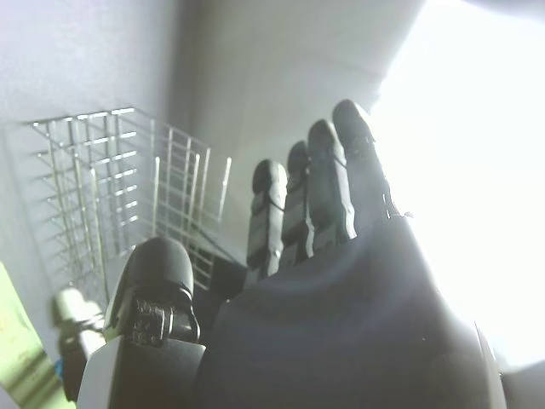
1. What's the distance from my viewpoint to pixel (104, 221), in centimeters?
39.1 cm
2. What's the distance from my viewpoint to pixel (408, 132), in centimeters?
40.7 cm
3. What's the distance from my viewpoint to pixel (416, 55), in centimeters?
35.7 cm
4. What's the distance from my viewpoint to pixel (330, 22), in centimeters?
35.9 cm
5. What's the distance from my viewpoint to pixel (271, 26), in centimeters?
37.6 cm
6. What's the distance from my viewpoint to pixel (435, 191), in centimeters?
44.3 cm
